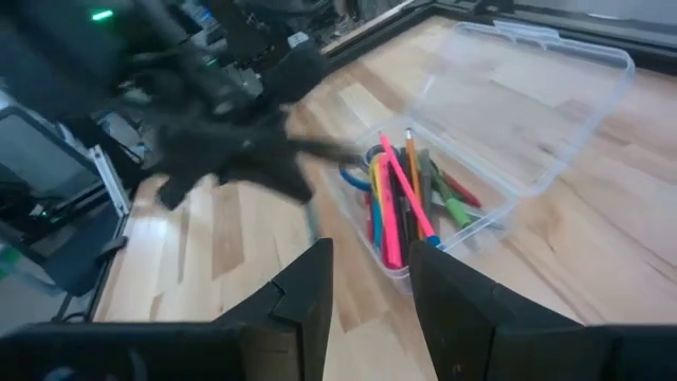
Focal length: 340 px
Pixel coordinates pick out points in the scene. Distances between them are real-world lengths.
The vector from pixel (404, 325) to pixel (237, 15) has a length of 551 mm.
In camera coordinates, pixel (545, 107) has a depth of 390 mm.
Looking through the camera, pixel (413, 304) is about 288 mm away.
Pixel (237, 15) is at a depth of 575 mm.
Measured from the camera, the farther of pixel (452, 285) and pixel (637, 188) is pixel (637, 188).
Pixel (404, 325) sits 278 mm from the camera.
